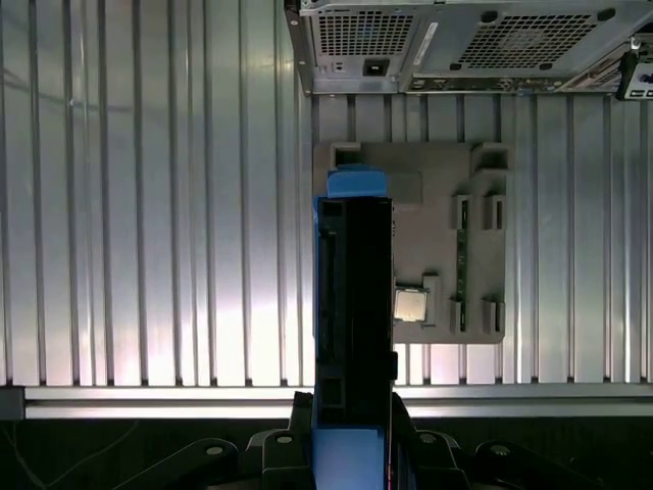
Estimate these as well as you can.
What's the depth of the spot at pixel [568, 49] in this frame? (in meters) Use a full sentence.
Along the camera's viewing axis, the spot at pixel [568, 49] is 0.332 meters out.
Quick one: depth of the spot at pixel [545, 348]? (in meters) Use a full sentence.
The camera sees the spot at pixel [545, 348] at a depth of 0.445 meters.
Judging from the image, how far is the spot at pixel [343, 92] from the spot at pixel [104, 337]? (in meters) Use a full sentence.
The segment joining the spot at pixel [343, 92] and the spot at pixel [104, 337] has a length of 0.381 meters.
